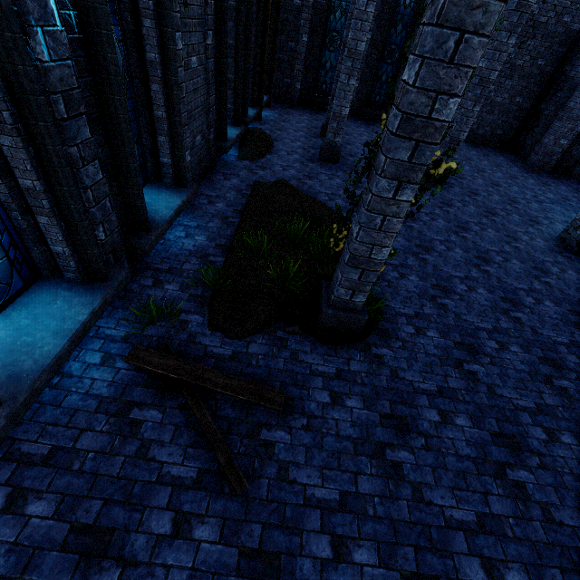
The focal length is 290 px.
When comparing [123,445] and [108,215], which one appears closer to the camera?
[123,445]

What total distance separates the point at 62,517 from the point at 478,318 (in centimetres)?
647

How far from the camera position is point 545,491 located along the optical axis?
3.41 metres

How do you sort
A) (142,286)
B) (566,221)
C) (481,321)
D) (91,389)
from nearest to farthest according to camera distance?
(91,389) → (142,286) → (481,321) → (566,221)

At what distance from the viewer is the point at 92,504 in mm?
2688

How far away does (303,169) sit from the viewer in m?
9.52

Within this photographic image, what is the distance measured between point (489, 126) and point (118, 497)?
841 inches

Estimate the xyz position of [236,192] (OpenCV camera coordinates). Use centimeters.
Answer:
(-142, -256, 762)

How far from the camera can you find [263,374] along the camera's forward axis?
3926 mm

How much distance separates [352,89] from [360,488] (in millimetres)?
10251

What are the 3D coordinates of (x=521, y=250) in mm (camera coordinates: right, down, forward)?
(6247, -1064, 7824)

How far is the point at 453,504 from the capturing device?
316 cm

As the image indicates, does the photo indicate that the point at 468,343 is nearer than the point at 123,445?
No

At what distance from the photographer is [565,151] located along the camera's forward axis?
13.8 meters

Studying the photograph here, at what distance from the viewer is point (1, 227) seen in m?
3.01

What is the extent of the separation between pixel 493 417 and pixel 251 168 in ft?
27.6

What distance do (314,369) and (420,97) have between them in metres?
3.32

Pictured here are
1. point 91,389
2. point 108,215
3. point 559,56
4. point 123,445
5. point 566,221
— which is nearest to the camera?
point 123,445

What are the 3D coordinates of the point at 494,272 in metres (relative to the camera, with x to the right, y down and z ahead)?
(4.79, -0.41, 6.79)

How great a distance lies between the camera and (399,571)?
8.82 feet

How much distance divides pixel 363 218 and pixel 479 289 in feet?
14.2

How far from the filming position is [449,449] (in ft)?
11.8

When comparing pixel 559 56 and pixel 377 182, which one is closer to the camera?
pixel 377 182
